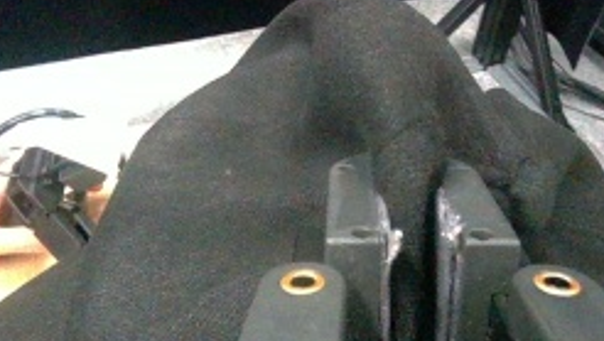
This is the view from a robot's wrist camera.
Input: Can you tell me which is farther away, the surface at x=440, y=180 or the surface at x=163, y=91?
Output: the surface at x=163, y=91
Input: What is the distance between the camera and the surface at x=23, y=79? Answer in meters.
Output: approximately 1.56m
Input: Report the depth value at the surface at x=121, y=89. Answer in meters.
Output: approximately 1.54m
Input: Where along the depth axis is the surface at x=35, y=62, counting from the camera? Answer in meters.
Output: approximately 1.56m
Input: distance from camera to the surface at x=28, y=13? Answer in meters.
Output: approximately 1.45m
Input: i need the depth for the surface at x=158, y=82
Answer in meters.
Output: approximately 1.56m
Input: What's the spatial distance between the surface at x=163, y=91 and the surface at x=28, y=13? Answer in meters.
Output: approximately 0.38m
